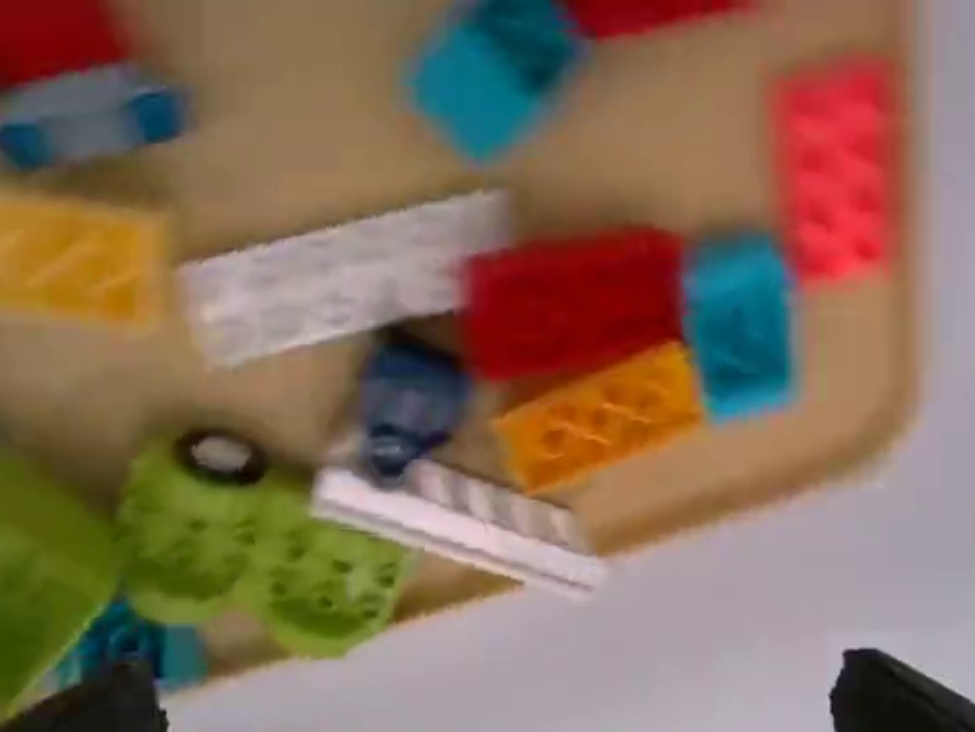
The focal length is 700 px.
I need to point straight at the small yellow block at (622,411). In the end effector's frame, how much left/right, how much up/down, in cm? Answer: It's 4.0cm to the right and 2.0cm down.
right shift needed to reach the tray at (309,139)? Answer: Nope.
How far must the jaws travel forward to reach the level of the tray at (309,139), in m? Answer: 0.150m more.
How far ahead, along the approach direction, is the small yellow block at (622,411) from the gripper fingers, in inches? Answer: I'd say 5.4in.
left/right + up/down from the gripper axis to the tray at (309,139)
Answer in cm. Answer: The gripper should go 5.5cm to the left and 6.1cm up.
